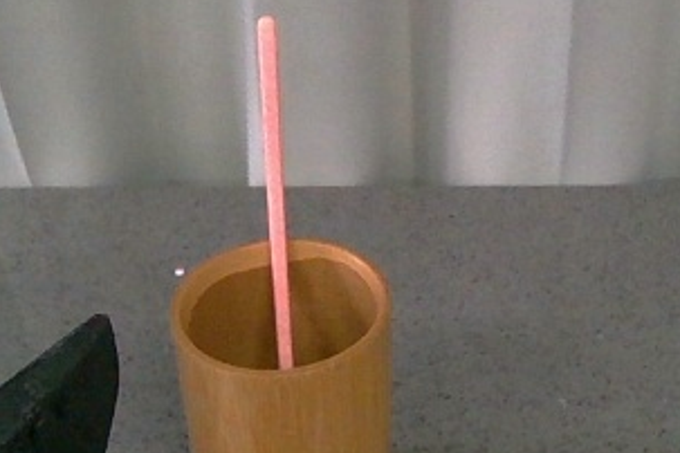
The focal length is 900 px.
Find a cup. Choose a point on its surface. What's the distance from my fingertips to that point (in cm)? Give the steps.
Where the fingertips would meet: at (464, 342), depth ≈ 10.0 cm
Cup: at (290, 445), depth ≈ 32.1 cm
Forward = object depth − fingertip depth = 32.1 − 10.0 = 22.1 cm
Right of the fingertips ≈ -4.5 cm
Down from the fingertips ≈ 8.7 cm
Distance = √(forward² + right² + down²) = √(22.1² + (-4.5)² + 8.7²) = 24.2 cm
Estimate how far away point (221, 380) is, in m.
0.31
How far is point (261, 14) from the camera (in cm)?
57.5
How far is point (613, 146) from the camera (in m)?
0.64
